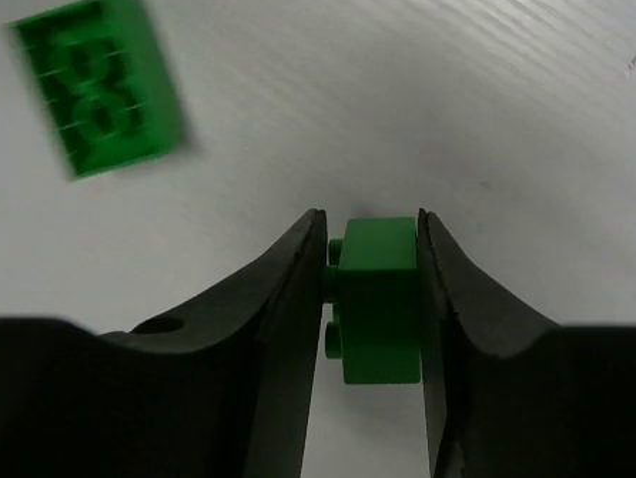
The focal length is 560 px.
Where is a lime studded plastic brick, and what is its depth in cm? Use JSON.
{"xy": [97, 64], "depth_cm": 16.5}
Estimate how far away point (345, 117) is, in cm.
18.2
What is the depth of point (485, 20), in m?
0.17
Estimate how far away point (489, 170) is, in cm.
18.4
